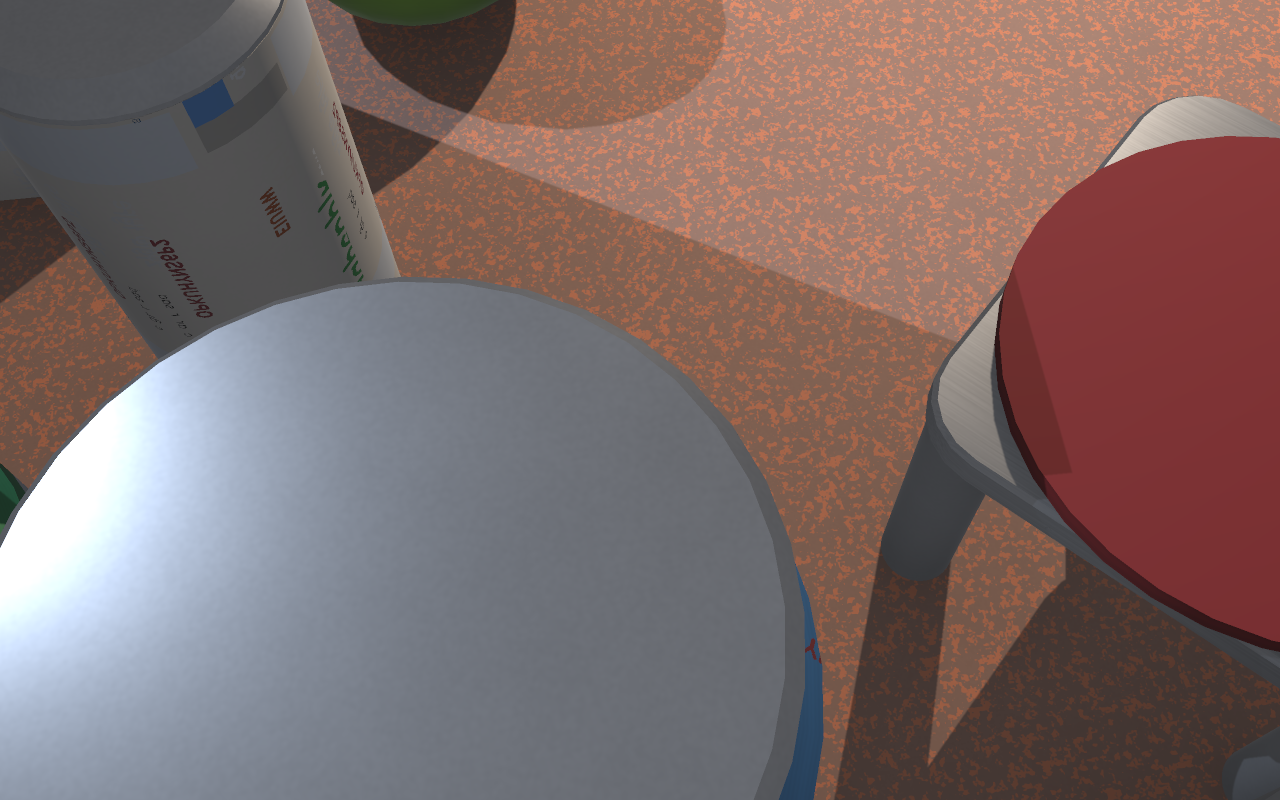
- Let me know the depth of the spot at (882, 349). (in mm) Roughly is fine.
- 307 millimeters
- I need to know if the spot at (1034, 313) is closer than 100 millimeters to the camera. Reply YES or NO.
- NO
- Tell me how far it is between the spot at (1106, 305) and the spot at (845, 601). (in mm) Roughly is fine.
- 88 millimeters
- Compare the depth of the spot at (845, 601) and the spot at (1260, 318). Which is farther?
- the spot at (845, 601)
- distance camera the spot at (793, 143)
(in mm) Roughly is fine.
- 338 millimeters
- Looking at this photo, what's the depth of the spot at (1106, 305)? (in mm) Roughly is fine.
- 228 millimeters
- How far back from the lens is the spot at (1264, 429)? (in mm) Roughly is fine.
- 215 millimeters
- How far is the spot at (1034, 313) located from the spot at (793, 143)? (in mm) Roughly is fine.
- 127 millimeters
